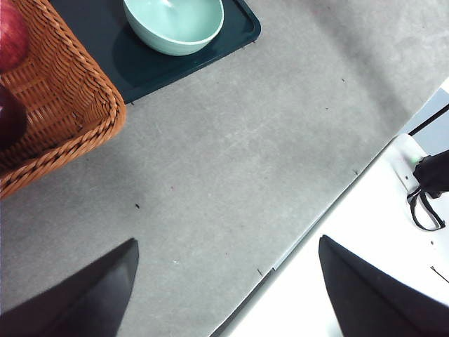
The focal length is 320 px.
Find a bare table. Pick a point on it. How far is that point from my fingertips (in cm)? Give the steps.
Where the fingertips would meet: pixel (232, 245), depth ≈ 12.3 cm
Bare table: pixel (231, 175), depth ≈ 39.6 cm
Ahead = object depth - fingertip depth = 39.6 - 12.3 = 27.3 cm
Right of the fingertips ≈ 0.1 cm
Down from the fingertips ≈ -2.1 cm
Straight-line distance = √(ahead² + right² + down²) = √(27.3² + 0.1² + (-2.1)²) = 27.4 cm
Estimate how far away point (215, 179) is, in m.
0.39
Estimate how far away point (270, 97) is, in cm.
45.8
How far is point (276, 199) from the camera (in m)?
0.41
